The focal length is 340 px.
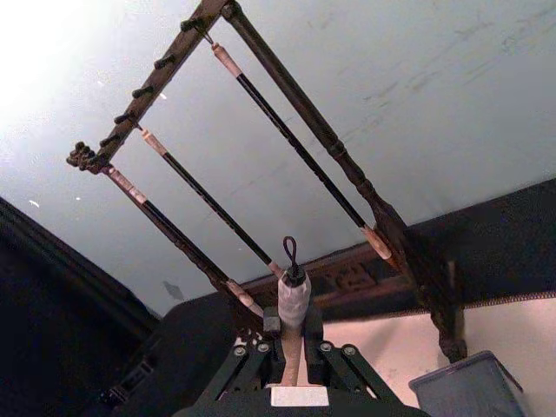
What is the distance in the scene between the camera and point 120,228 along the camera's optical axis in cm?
79.4

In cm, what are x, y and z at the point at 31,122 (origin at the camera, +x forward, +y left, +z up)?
(66.0, 47.6, 16.8)

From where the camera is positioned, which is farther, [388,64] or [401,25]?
[388,64]

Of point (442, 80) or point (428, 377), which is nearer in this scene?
point (428, 377)

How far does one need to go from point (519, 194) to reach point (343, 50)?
251 mm

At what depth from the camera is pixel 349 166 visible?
26.4 centimetres

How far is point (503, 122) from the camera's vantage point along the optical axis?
0.353 metres

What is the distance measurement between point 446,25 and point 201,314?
692 mm

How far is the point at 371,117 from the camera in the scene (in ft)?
1.324

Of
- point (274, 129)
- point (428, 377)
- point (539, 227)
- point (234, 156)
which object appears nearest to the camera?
point (428, 377)

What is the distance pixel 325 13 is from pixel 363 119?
123 millimetres

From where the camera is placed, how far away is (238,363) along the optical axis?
127 mm

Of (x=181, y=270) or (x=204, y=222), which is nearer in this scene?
(x=204, y=222)

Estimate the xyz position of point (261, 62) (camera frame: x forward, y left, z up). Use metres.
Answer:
(0.238, 0.010, 0.102)

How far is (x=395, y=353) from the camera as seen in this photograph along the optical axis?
1.100 feet

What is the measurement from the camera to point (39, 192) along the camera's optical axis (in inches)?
32.40

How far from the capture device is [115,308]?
0.979 meters

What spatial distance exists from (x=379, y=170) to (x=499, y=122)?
14.0 cm

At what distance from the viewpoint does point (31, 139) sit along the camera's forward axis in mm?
696

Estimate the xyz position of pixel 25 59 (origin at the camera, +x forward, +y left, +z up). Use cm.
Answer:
(55.7, 41.1, 24.6)

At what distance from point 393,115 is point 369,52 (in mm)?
76

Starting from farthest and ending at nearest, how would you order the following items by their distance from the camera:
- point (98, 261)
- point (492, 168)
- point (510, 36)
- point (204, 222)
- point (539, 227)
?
point (98, 261) > point (204, 222) > point (492, 168) > point (539, 227) > point (510, 36)

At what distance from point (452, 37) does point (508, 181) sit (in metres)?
0.176
